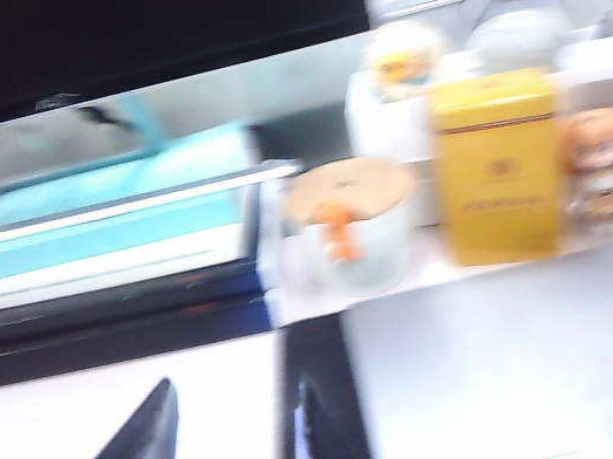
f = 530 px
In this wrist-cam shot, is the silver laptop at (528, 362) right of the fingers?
Yes
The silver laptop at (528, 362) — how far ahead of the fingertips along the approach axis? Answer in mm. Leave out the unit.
138
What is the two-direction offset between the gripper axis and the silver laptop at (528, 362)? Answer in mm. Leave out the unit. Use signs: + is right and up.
136, -160
